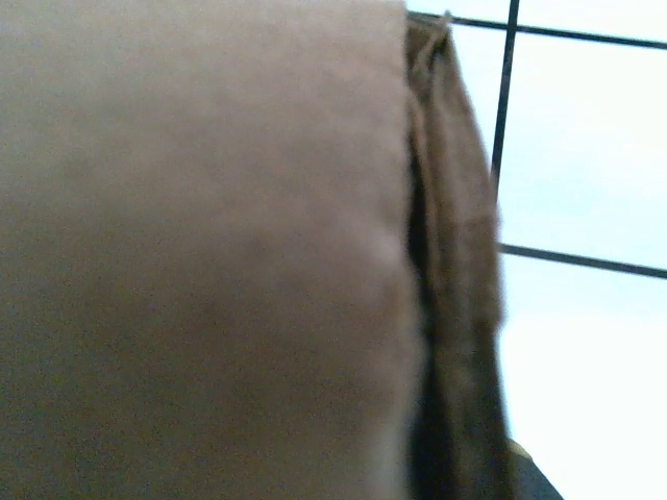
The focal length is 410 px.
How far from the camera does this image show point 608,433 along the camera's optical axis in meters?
0.154

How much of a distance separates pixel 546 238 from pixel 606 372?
0.056m

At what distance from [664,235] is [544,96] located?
0.075 m

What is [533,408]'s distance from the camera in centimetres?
15.6

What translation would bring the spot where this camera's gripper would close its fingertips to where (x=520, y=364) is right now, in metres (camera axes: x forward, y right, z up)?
(0.066, 0.071, -0.008)

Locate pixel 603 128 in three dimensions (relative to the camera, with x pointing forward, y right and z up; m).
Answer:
(0.172, 0.114, 0.053)

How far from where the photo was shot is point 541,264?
0.165m

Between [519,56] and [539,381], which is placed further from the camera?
[519,56]

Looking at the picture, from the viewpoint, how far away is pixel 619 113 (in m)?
0.173

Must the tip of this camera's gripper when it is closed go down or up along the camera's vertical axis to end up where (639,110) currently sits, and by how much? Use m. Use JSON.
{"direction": "up", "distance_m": 0.095}

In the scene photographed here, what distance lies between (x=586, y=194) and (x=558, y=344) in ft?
0.206

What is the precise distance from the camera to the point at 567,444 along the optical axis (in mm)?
154

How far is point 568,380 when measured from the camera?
157 mm

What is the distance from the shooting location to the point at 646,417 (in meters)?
0.154

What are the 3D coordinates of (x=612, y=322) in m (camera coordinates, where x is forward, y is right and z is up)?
(0.160, 0.109, -0.027)

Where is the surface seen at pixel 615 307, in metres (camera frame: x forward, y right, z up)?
(0.161, 0.111, -0.021)

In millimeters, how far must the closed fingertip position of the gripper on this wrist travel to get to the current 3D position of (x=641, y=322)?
136

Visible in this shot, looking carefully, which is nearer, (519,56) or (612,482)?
(612,482)

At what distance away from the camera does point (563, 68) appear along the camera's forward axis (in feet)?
0.582

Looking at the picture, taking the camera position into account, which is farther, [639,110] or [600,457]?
[639,110]

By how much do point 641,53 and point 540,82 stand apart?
0.045 metres

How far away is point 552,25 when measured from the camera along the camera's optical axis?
18.1 centimetres

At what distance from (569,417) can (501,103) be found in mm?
130

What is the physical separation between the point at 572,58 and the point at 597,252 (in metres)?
0.086
